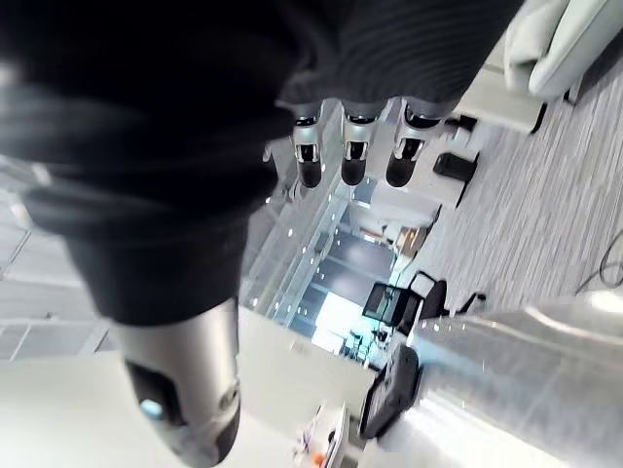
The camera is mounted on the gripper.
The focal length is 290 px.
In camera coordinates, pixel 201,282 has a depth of 0.064 metres.
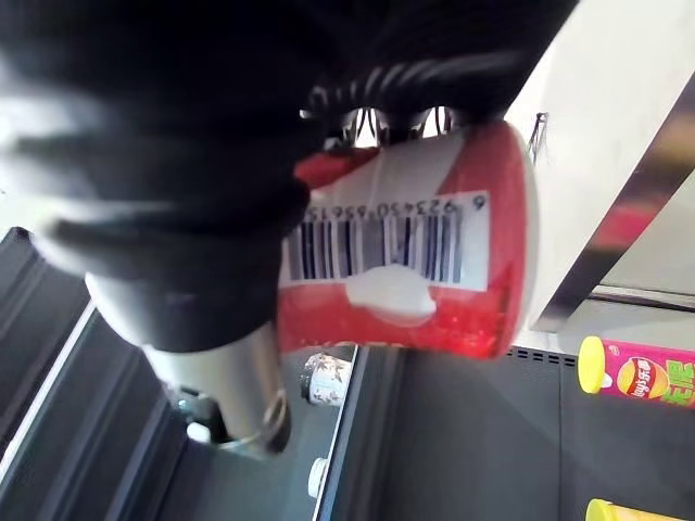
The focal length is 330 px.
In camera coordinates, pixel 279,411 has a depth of 0.083 metres.
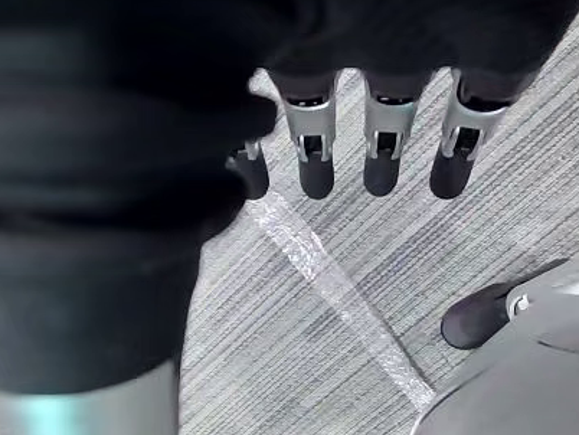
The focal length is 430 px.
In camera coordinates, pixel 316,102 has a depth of 0.148 metres.
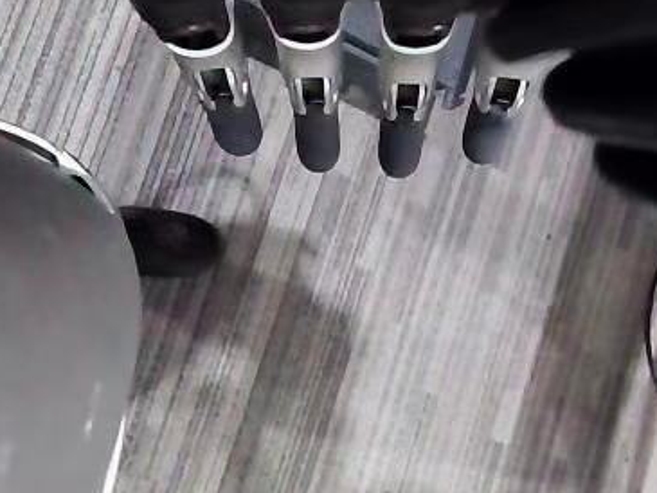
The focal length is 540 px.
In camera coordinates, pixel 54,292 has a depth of 0.145 metres.
